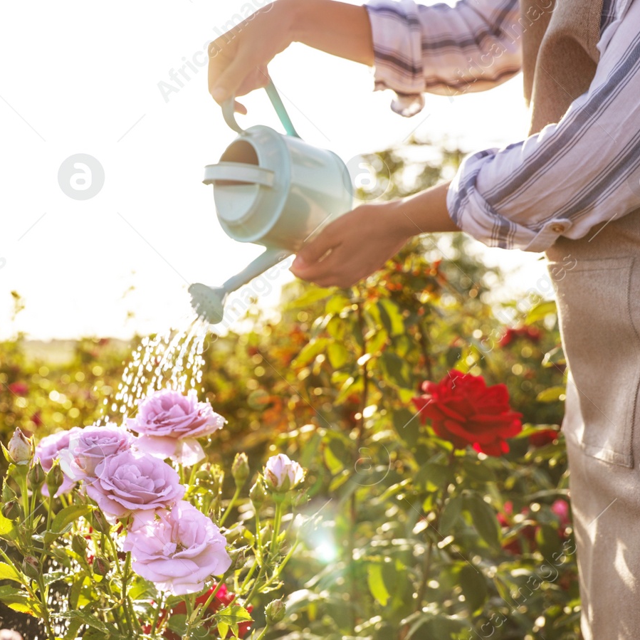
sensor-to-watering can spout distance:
114.3 centimeters
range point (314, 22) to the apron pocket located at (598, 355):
63.0 centimeters
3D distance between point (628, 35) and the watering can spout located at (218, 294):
52.0 centimeters
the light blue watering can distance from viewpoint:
119.1 centimeters
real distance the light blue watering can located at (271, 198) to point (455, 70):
42.6 centimeters
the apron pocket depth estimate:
105.9 centimeters
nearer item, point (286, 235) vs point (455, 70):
Point (286, 235)
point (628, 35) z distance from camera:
94.9 centimeters
